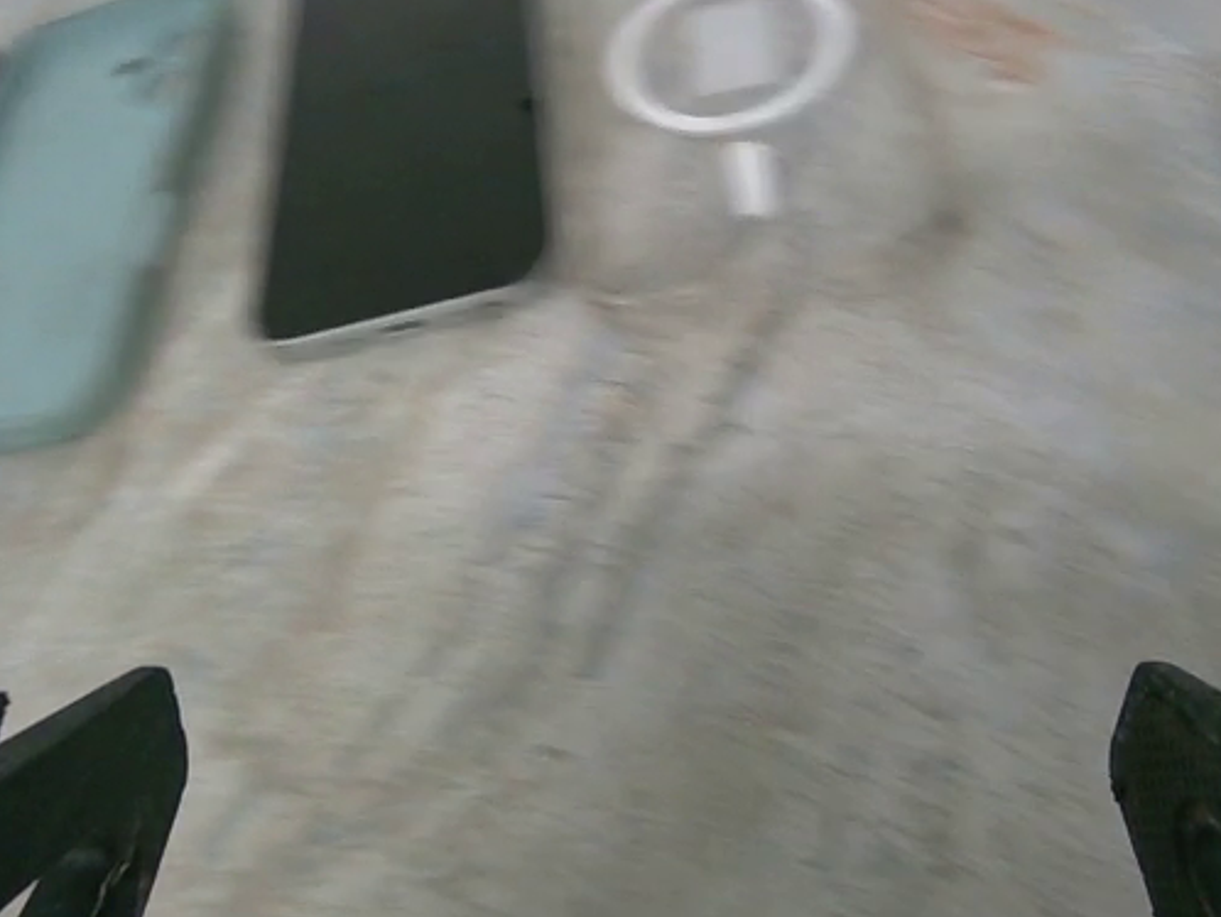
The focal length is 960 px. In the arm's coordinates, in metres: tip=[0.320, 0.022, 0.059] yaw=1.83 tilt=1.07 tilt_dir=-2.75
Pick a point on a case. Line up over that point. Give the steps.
Case: at (1, 329)
Spot straight below the gripper: (730, 811)
Offset right in the image ≈ -0.171 m
Offset up in the image ≈ 0.112 m
Image right, in the arm's axes = (cos(yaw), sin(yaw)) = (cos(1.83), sin(1.83)) = (-0.256, 0.967)
Image up, in the arm's axes = (-sin(yaw), cos(yaw)) = (-0.967, -0.256)
Move = offset right × image right + offset up × image up = -0.171 × (-0.256, 0.967) + 0.112 × (-0.967, -0.256) = (-0.065, -0.194) m
Goal = tip + move = (0.320, 0.022) + (-0.065, -0.194) = (0.255, -0.172) m
Distance to move = √((-0.065)² + (-0.194)²) = 0.205 m
Lined up already (within 0.02 m)? 0.205 ≥ 0.02, so no
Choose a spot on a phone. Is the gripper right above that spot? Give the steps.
Phone: at (410, 219)
Spot straight below the gripper: (730, 811)
Offset right in the image ≈ -0.060 m
Offset up in the image ≈ 0.115 m
Image right, in the arm's axes = (cos(yaw), sin(yaw)) = (cos(1.83), sin(1.83)) = (-0.256, 0.967)
Image up, in the arm's axes = (-sin(yaw), cos(yaw)) = (-0.967, -0.256)
Move = offset right × image right + offset up × image up = -0.060 × (-0.256, 0.967) + 0.115 × (-0.967, -0.256) = (-0.096, -0.087) m
Goal = tip + move = (0.320, 0.022) + (-0.096, -0.087) = (0.224, -0.065) m
Distance to move = √((-0.096)² + (-0.087)²) = 0.130 m
Lined up (within 0.02 m)? 0.130 ≥ 0.02, so no
